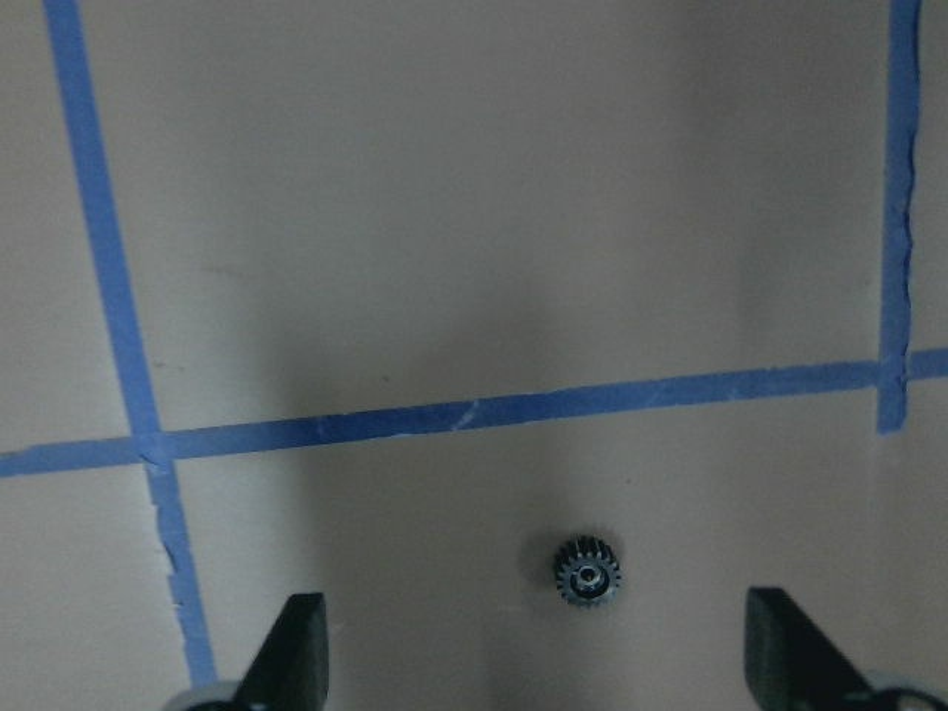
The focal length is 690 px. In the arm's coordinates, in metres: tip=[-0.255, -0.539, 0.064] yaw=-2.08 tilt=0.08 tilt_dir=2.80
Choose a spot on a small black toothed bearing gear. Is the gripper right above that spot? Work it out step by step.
Small black toothed bearing gear: pixel (587, 571)
Where the gripper would land: (513, 489)
Offset right in the picture ≈ 0.026 m
Offset up in the picture ≈ -0.029 m
Picture right, in the arm's axes = (cos(yaw), sin(yaw)) = (cos(-2.08), sin(-2.08)) = (-0.487, -0.873)
Picture up, in the arm's axes = (-sin(yaw), cos(yaw)) = (0.873, -0.487)
Move = offset right * picture right + offset up * picture up = 0.026 * (-0.487, -0.873) + (-0.029) * (0.873, -0.487) = (-0.038, -0.009) m
Target = tip + move = (-0.255, -0.539) + (-0.038, -0.009) = (-0.293, -0.548) m
Distance to move = sqrt((-0.038)^2 + (-0.009)^2) = 0.039 m
Lined up (within 0.02 m)? 0.039 >= 0.02, so no
